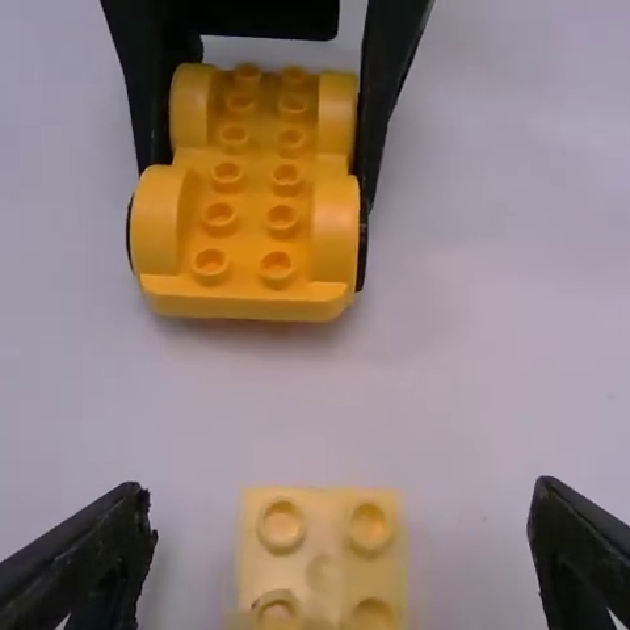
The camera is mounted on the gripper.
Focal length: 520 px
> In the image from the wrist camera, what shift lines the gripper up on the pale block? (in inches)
Slide 0.1 in to the left and 0.3 in down.
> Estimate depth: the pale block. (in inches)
It's roughly 3.7 in from the lens.
